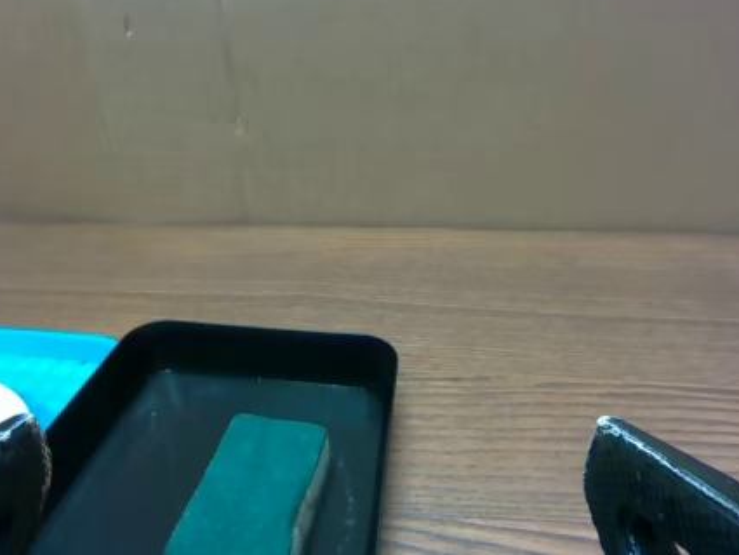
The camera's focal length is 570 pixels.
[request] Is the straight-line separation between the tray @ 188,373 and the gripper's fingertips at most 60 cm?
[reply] yes
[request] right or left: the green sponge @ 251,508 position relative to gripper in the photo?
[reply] left
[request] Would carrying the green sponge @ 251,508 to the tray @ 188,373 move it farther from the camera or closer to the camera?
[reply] farther
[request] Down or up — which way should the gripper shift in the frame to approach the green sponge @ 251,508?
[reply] down
